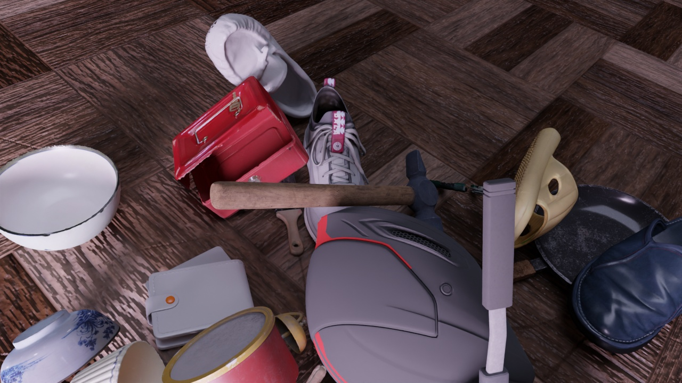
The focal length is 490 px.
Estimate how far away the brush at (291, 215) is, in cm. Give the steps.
Edge pixels: (282, 180), (298, 256)
True size across the view: about 11.0 cm
Apparent size = sqrt((298 - 282)^2 + (256 - 180)^2) = 78 px
Distance from the camera = focal length * true size / apparent size = 490 * 11.0 / 78 = 69.1 cm
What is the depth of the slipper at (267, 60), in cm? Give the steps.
Edge pixels: (214, 21), (309, 116)
True size across the view: about 20.4 cm
Apparent size = sqrt((309 - 214)^2 + (116 - 21)^2) = 134 px
Distance from the camera = focal length * true size / apparent size = 490 * 20.4 / 134 = 74.6 cm
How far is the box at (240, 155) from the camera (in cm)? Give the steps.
Edge pixels: (186, 187), (282, 111)
True size across the view: about 17.0 cm
Apparent size = sqrt((282 - 186)^2 + (187 - 111)^2) = 122 px
Distance from the camera = focal length * true size / apparent size = 490 * 17.0 / 122 = 68.3 cm
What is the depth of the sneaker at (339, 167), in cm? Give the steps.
Edge pixels: (316, 93), (315, 241)
True size across the view: about 20.7 cm
Apparent size = sqrt((316 - 315)^2 + (241 - 93)^2) = 148 px
Distance from the camera = focal length * true size / apparent size = 490 * 20.7 / 148 = 68.5 cm
